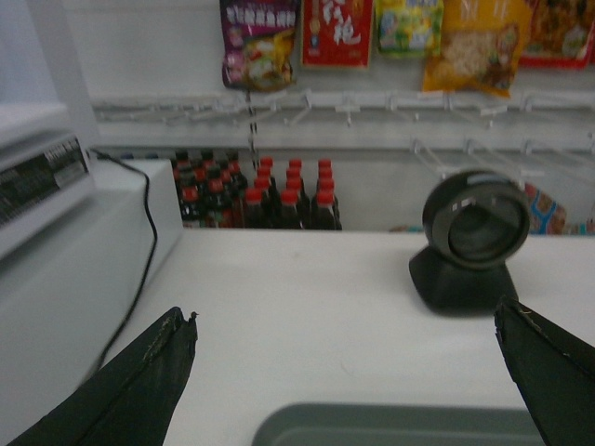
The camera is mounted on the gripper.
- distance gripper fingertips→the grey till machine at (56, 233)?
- 29.6 centimeters
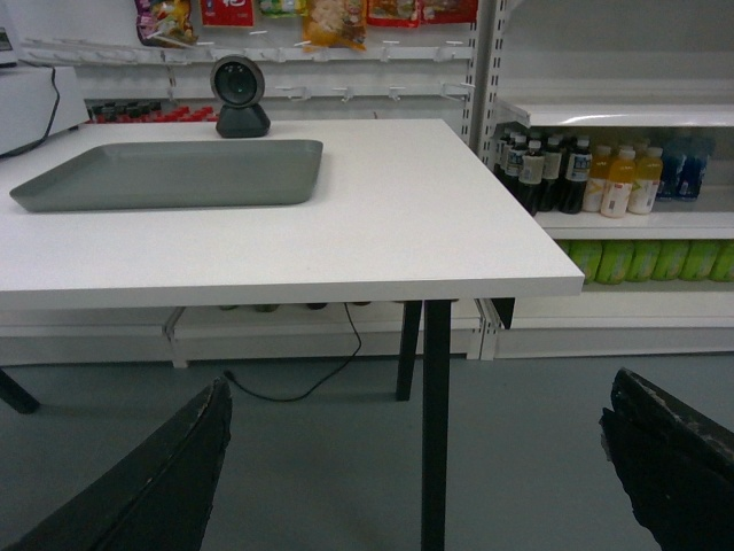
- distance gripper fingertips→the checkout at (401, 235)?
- 38.2 centimeters
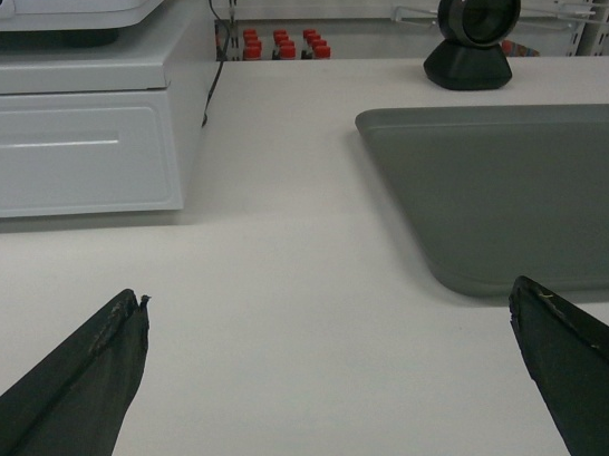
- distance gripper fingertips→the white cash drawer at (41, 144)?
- 23.1 centimeters
